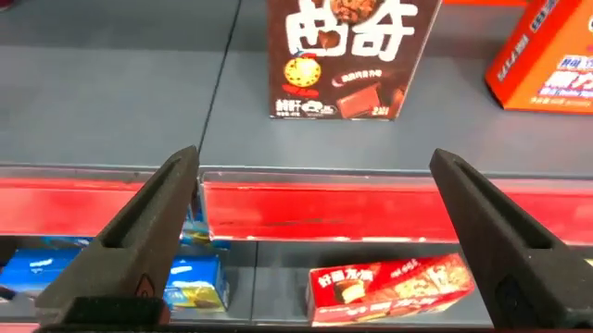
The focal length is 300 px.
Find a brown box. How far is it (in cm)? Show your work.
Position in the image: (347, 55)
Edges: (269, 60), (419, 60)
Span in pixels = 419 - 269 = 150 px
Real span ~ 9.2 cm
Depth = focal length * real span / span in pixels = 300 * 9.2 / 150 = 18.4 cm
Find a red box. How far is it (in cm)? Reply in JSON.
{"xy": [389, 287], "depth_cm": 43.0}
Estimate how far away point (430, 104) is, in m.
0.236
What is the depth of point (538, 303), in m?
0.068
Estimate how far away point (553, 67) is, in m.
0.205
